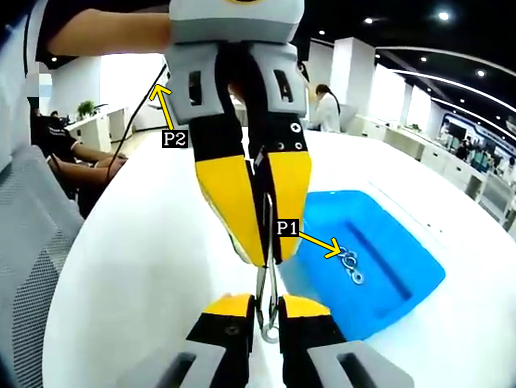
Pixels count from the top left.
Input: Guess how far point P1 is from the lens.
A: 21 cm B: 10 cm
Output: A
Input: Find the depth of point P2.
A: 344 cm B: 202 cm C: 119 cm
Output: A
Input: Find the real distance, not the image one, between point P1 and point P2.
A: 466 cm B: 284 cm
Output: A
